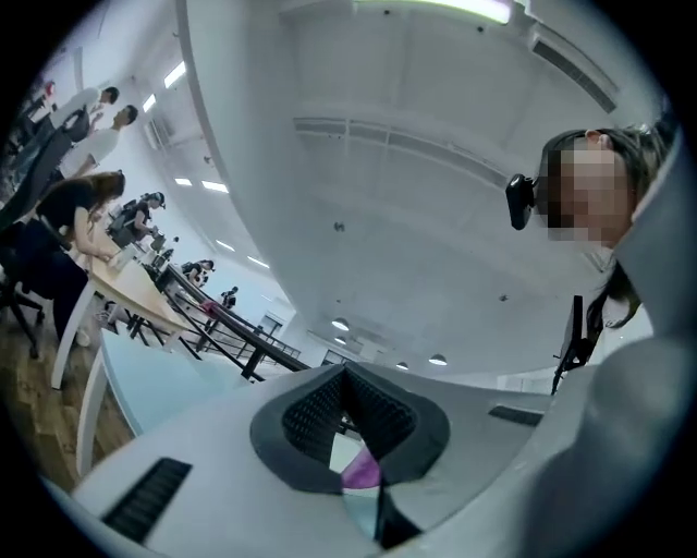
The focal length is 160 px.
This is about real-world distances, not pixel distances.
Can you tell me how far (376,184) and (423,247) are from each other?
1465 millimetres

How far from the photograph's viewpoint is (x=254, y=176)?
6.133ft

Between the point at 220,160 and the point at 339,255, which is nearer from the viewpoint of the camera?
the point at 220,160

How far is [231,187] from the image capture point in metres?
1.736

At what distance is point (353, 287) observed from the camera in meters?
4.795

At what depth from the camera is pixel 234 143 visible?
1401 millimetres

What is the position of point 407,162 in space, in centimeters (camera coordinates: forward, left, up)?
(195.0, -83.5, 165.3)

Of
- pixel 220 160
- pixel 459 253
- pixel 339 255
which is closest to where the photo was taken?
pixel 220 160

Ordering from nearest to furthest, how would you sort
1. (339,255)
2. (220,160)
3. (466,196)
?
(220,160), (466,196), (339,255)

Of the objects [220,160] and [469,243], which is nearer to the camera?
[220,160]

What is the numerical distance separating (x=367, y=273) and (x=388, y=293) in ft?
2.936

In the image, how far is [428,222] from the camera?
8.368 ft

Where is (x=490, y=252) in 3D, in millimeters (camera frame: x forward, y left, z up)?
(2401, -2561, 508)

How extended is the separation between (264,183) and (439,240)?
303.8 cm

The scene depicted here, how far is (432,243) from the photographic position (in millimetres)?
2815

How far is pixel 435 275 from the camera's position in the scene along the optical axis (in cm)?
334.6

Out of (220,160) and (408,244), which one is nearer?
(220,160)

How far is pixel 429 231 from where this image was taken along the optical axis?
8.733ft

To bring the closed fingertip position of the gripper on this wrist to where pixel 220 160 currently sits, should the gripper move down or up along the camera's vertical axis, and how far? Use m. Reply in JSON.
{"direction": "up", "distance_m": 1.509}

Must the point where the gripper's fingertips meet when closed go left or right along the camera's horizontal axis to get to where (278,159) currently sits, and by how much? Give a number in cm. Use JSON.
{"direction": "left", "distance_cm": 105.4}

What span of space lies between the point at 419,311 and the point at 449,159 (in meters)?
3.838

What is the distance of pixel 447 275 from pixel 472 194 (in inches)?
69.34

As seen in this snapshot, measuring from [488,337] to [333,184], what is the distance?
565.1 centimetres

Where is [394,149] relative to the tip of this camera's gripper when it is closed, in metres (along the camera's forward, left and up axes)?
(1.757, -0.629, 1.849)

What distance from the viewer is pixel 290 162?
7.370ft

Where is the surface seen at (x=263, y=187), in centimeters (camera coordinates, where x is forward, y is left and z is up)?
(208.4, 125.9, 136.7)

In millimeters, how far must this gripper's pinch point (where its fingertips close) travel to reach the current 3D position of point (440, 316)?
5028
